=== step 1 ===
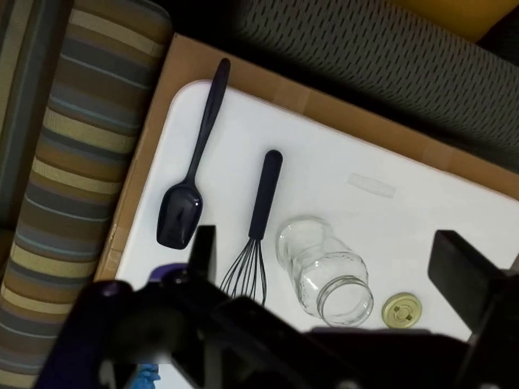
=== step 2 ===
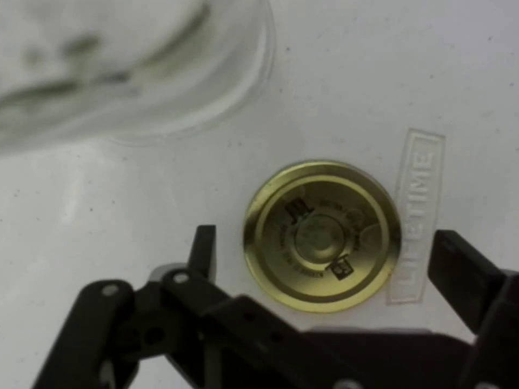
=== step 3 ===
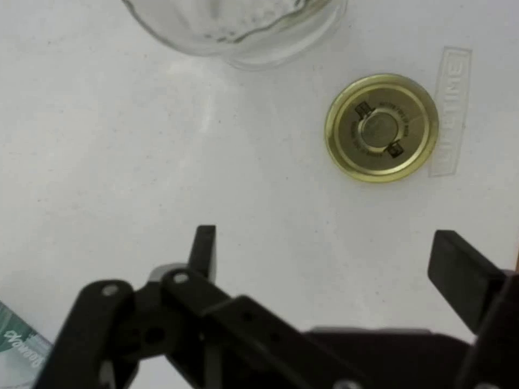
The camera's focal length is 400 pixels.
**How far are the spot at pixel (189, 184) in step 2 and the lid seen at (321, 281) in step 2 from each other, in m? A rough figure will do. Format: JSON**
{"value_m": 0.07}

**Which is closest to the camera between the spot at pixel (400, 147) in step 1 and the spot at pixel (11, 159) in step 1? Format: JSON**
{"value": "spot at pixel (400, 147) in step 1"}

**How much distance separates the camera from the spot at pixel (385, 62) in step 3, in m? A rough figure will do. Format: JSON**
{"value_m": 0.24}

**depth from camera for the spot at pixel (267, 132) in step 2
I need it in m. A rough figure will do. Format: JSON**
{"value_m": 0.17}

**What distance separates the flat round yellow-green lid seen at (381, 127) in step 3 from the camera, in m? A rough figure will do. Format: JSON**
{"value_m": 0.24}

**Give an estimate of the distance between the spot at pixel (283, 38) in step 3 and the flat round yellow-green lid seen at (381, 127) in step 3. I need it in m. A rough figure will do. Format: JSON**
{"value_m": 0.08}

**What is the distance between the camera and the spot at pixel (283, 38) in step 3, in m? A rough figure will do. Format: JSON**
{"value_m": 0.24}

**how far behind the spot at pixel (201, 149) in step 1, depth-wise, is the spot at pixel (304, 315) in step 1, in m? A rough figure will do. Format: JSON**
{"value_m": 0.11}

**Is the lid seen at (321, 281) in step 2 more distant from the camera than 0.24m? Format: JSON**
{"value": false}

